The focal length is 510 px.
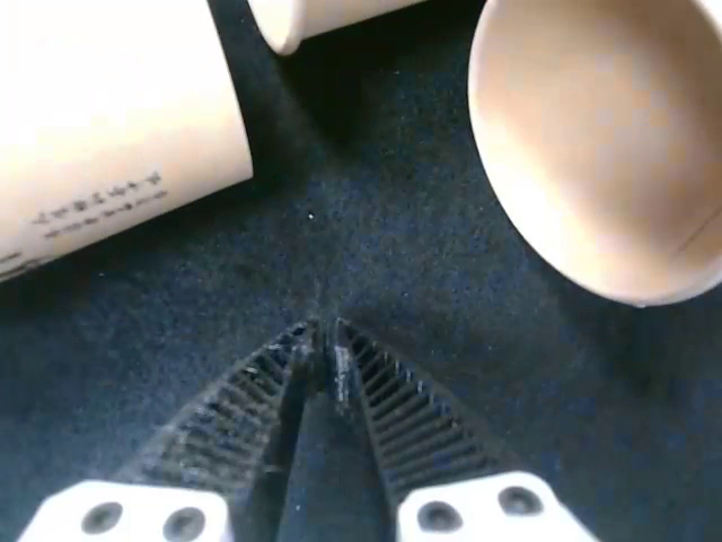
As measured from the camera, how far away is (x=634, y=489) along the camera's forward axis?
13.4 centimetres

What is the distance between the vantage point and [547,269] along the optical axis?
140 millimetres

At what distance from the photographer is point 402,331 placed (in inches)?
5.19

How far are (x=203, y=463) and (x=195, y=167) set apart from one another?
54mm

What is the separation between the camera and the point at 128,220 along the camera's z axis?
0.10m

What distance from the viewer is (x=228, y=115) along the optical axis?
9.5 cm

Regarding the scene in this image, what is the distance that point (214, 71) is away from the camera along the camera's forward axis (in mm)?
91

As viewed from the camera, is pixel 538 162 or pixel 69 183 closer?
pixel 69 183

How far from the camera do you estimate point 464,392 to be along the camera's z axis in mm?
131

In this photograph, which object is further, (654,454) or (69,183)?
(654,454)

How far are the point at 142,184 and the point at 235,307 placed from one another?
1.70 inches

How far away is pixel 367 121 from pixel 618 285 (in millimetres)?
75

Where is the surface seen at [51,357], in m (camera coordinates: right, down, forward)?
(-0.073, 0.022, 0.124)

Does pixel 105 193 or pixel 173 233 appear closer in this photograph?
pixel 105 193

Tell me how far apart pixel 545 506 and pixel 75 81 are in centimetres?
9.8

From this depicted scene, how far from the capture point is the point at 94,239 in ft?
0.34

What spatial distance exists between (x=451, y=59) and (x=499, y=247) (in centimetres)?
5.5

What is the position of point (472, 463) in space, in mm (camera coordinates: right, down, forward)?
(20, 34, 87)

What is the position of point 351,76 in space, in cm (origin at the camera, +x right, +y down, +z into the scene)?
(-0.1, -5.2, 14.2)

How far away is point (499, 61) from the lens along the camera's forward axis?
0.407 feet
